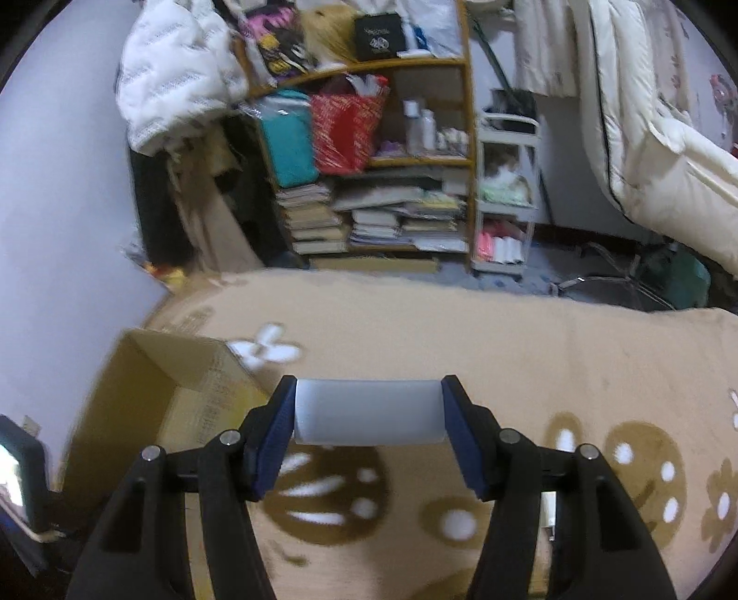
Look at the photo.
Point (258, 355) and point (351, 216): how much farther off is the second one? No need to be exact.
0.71m.
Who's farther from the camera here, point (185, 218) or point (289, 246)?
Point (289, 246).
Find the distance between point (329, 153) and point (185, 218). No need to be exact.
0.58m.
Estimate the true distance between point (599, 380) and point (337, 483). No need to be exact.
0.28m.
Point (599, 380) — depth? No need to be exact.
0.22m.
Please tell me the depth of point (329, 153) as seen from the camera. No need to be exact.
0.78m.
